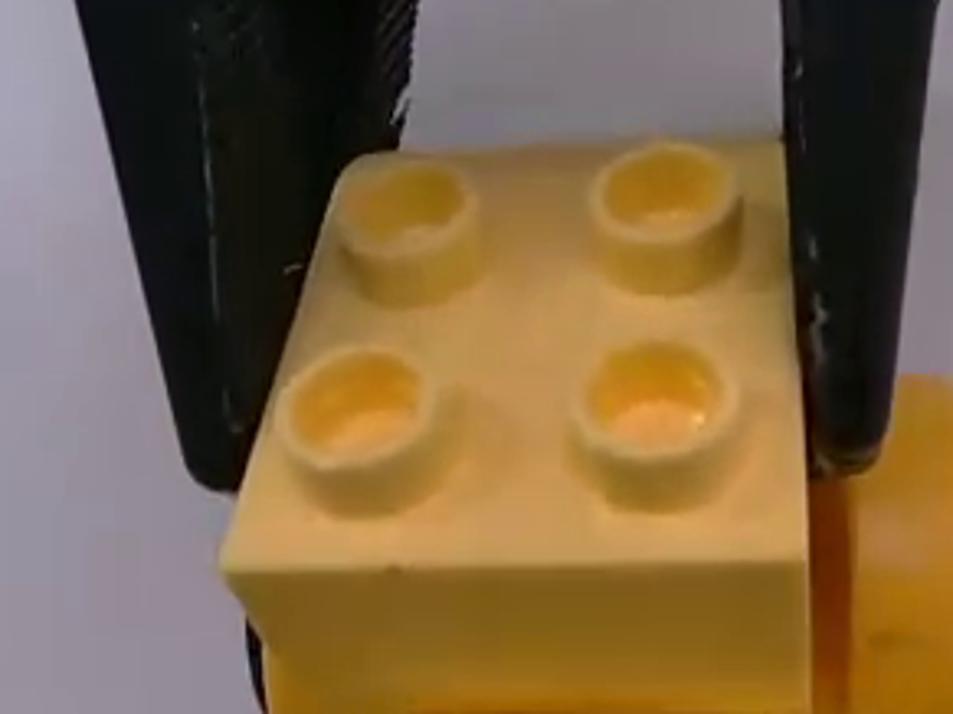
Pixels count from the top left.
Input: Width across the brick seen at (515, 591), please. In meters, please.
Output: 0.032
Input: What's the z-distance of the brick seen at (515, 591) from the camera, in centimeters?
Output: 7.2
